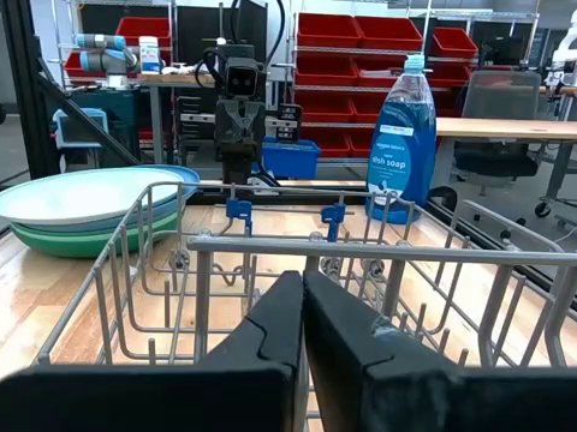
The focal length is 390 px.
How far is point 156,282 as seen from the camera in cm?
46.9

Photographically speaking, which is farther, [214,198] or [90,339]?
[214,198]

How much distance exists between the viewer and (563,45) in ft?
9.061

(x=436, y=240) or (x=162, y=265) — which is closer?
(x=162, y=265)

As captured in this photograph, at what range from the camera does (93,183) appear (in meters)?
0.612

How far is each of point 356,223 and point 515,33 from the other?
13.156 feet

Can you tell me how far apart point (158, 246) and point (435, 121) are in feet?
1.652

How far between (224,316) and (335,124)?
3192mm

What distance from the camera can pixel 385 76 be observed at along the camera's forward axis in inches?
135.57

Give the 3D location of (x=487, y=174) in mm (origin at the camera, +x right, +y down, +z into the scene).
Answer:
(1243, -260, 2547)

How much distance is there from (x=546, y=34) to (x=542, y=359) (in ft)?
14.820

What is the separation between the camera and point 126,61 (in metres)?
2.618

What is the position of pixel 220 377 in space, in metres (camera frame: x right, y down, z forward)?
(-0.006, 0.015, 0.035)

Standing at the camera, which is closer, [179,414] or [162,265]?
[179,414]

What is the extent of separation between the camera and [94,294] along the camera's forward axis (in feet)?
1.428

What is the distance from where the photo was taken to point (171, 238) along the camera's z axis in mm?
571

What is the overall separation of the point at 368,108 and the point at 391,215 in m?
3.030

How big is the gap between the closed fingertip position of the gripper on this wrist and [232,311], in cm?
33.0

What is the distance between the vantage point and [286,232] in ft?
2.091

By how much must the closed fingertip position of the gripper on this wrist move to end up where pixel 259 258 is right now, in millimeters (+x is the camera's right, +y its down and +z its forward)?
(-44, 41, 438)

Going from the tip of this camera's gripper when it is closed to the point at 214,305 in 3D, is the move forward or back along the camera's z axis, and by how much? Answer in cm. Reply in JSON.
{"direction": "forward", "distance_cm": 32.2}

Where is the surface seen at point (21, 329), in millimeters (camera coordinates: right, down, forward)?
(-269, 114, 369)

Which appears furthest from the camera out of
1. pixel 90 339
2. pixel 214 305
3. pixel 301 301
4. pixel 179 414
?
pixel 214 305

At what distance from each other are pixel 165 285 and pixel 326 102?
3.242 metres

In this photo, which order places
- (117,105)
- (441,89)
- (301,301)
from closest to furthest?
(301,301) → (117,105) → (441,89)

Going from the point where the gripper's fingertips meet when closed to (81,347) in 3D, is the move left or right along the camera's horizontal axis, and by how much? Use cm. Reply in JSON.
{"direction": "left", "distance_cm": 19.7}

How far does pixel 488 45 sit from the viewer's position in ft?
11.934
